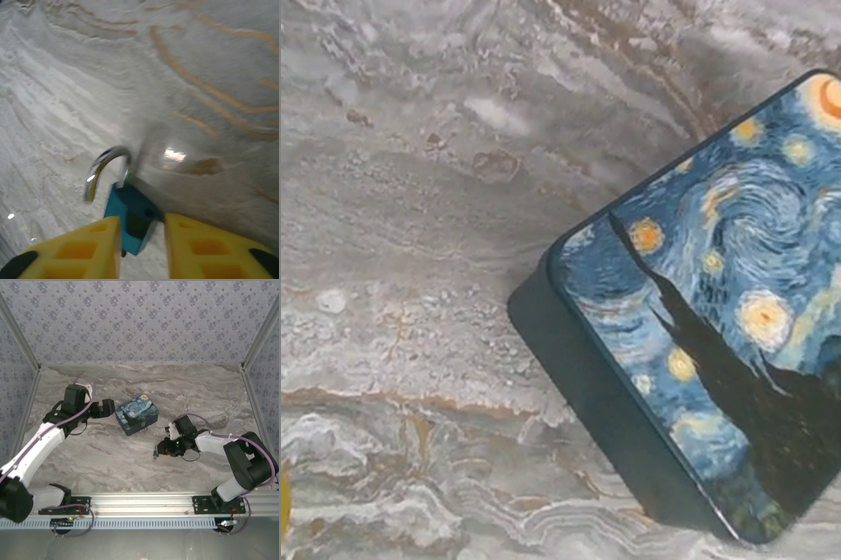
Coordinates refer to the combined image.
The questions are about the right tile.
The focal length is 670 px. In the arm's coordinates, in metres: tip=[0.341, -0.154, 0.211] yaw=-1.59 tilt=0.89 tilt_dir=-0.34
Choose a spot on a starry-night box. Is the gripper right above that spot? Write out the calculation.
Starry-night box: pixel (764, 314)
Where the gripper would land: (439, 492)
Error right in the image ≈ 0.105 m
Error up in the image ≈ 0.063 m
Image right, in the arm's axes = (cos(yaw), sin(yaw)) = (cos(-1.59), sin(-1.59)) = (-0.019, -1.000)
Image up, in the arm's axes = (-sin(yaw), cos(yaw)) = (1.000, -0.019)
Move = error right · image right + error up · image up = 0.105 · (-0.019, -1.000) + 0.063 · (1.000, -0.019) = (0.061, -0.106) m
Target = tip + move = (0.341, -0.154) + (0.061, -0.106) = (0.402, -0.260) m
Distance to move = √(0.061² + (-0.106)²) = 0.122 m
Lined up (within 0.02 m)? 0.122 ≥ 0.02, so no
